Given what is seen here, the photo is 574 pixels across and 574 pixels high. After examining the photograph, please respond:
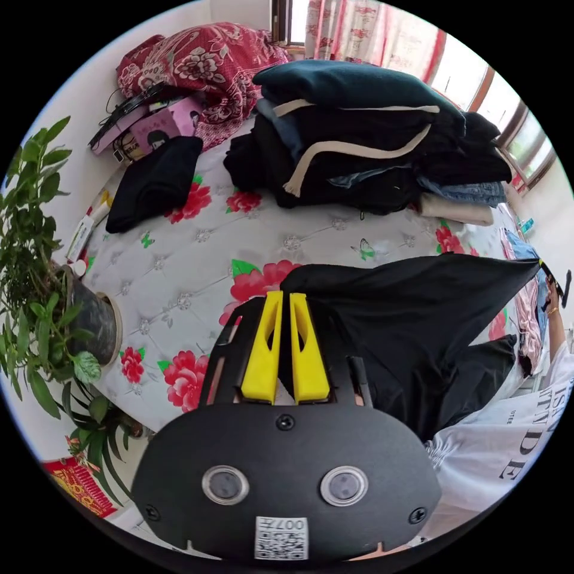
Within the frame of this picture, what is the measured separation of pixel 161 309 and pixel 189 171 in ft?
1.14

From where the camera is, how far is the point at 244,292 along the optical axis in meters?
0.28

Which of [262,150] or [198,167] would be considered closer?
[262,150]

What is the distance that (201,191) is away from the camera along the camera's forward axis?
13.28 inches

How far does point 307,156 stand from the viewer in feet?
0.59

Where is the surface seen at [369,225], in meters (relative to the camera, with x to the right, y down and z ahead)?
(0.177, -0.143, 0.328)

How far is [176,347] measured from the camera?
0.830 feet

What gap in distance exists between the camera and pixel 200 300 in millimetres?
275

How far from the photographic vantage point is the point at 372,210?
12.27 inches

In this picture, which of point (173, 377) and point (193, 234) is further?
point (193, 234)

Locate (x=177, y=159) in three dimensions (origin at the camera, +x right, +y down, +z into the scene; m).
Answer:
(-0.270, -0.322, 0.280)

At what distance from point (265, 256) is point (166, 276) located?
20.5 cm

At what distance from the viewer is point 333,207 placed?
33.4cm

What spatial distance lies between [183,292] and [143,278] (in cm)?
12.3

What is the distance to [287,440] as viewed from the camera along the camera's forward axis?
0.04m

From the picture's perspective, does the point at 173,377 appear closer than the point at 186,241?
Yes

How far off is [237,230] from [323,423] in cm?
33.1

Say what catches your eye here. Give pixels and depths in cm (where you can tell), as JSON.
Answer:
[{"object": "flowered bed", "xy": [198, 251], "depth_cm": 29.8}, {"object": "black pants", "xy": [418, 305]}, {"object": "potted plant", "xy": [42, 287]}]
